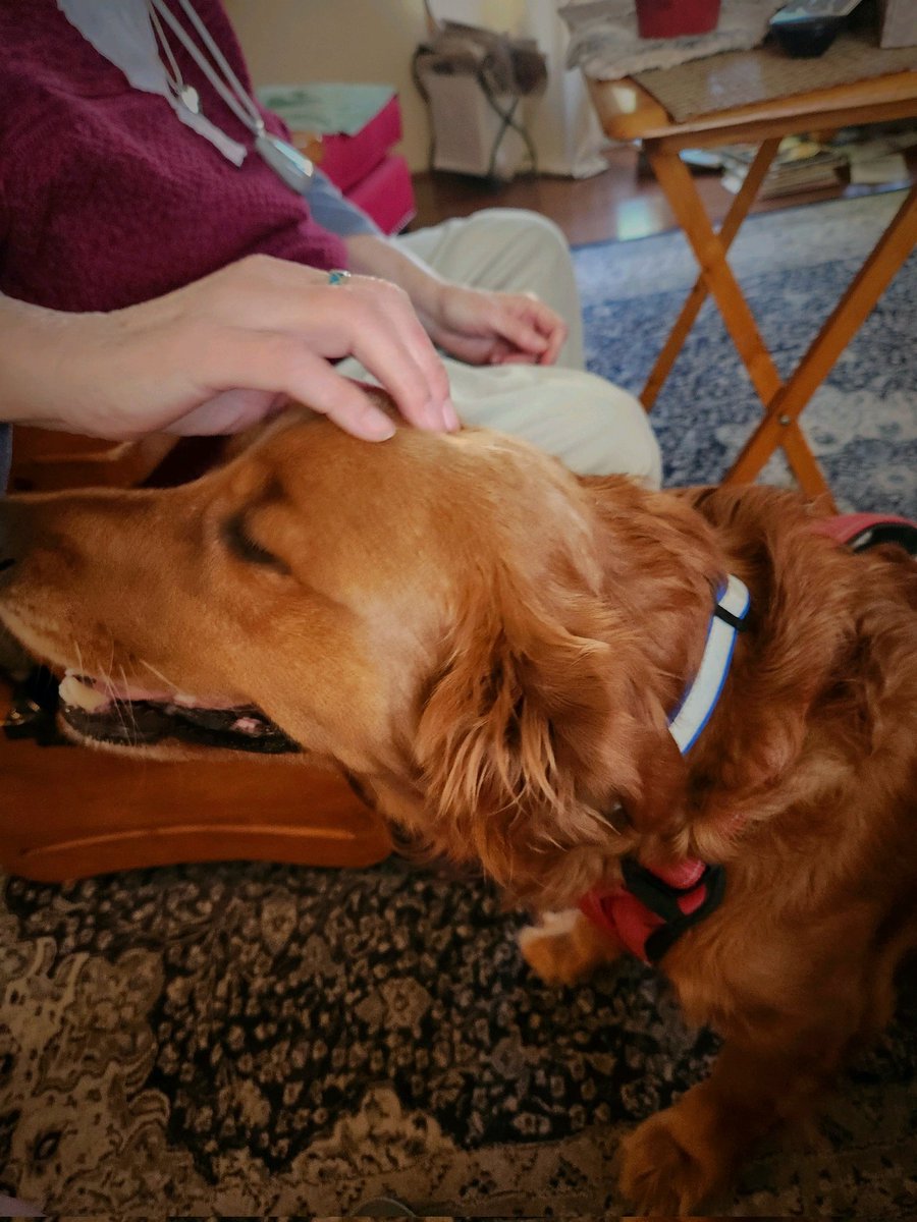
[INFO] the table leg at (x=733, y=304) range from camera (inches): 43
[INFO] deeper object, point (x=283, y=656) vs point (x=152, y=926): point (x=152, y=926)
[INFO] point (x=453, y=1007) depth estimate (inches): 33
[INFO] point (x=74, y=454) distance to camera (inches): 31
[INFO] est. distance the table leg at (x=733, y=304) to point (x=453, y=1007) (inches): 32
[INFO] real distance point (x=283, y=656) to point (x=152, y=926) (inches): 19
